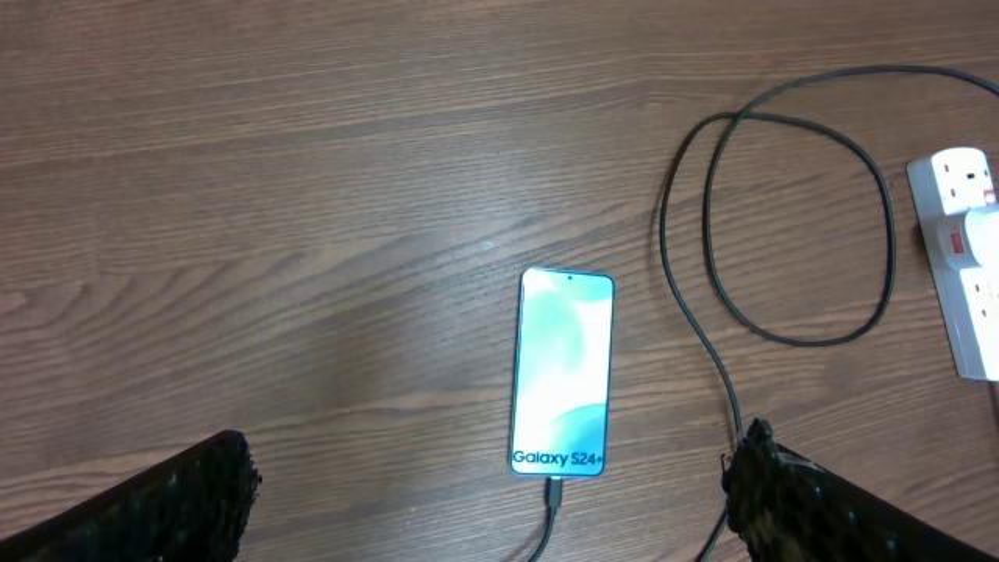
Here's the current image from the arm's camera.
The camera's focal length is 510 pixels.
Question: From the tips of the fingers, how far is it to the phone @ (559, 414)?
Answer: approximately 0.307 m

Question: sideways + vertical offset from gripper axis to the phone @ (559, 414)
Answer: right: 0.045 m, down: 0.192 m

